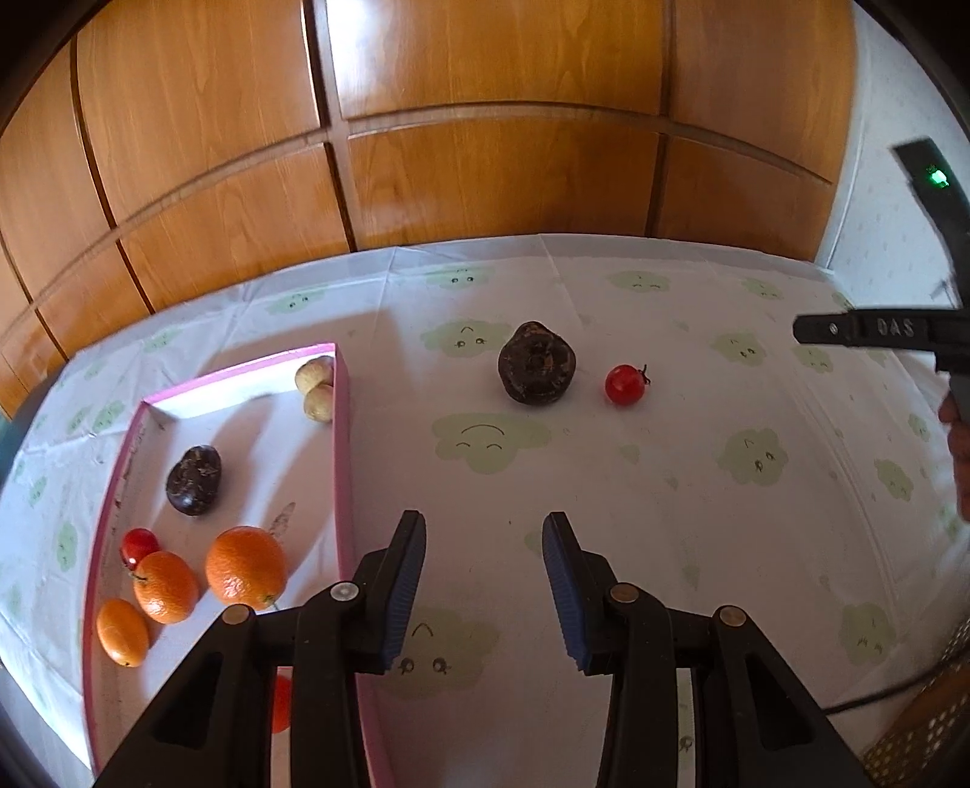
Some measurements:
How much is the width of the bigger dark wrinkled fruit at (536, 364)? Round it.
0.05 m
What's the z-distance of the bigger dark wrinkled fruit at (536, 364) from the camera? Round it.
0.22 m
